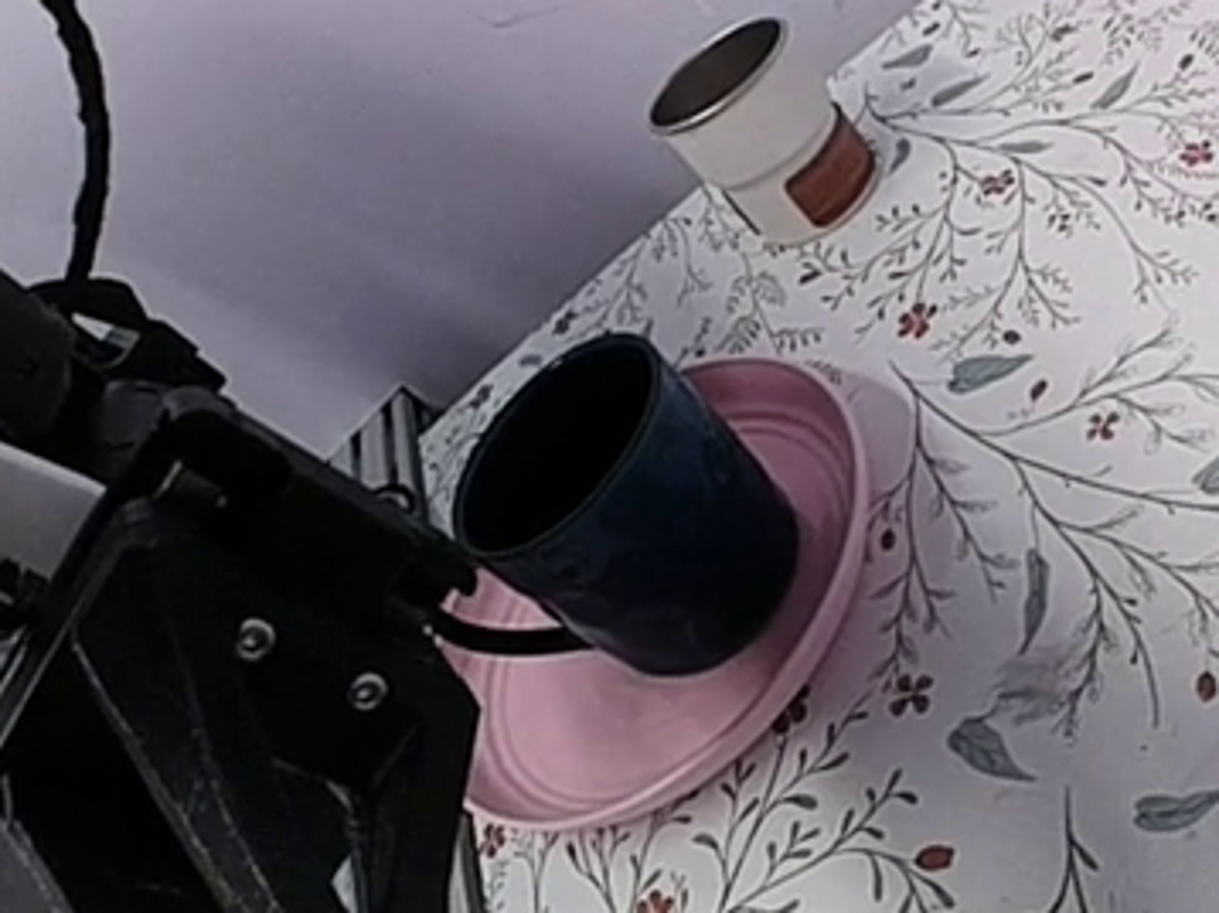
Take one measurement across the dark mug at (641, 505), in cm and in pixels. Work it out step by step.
Actual span ≈ 11.4 cm
Edge pixels: (461, 480), (799, 527)
Span in the image = √((799 - 461)² + (527 - 480)²) = 341 px
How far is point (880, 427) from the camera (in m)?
0.405
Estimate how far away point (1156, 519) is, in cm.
30.5
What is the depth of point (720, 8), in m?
0.634
